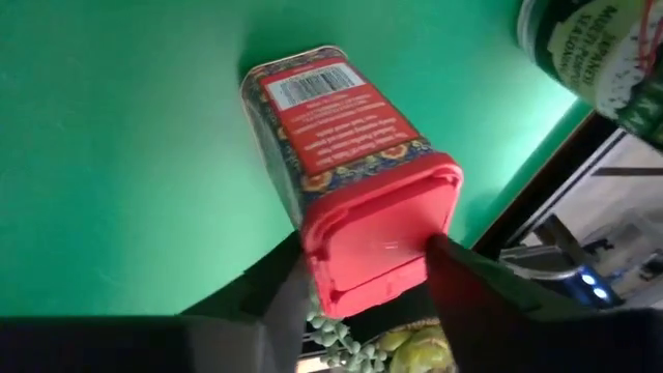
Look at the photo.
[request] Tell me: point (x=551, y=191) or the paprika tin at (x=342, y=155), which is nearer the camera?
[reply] The paprika tin at (x=342, y=155).
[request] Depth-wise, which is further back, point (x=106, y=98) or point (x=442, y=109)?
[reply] Point (x=442, y=109).
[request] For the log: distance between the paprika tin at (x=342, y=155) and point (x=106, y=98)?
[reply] 10.4 cm.
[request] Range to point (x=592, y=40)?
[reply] 12.6 cm.
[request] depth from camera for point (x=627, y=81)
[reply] 11.8 cm.
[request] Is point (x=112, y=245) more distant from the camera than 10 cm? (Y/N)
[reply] Y.
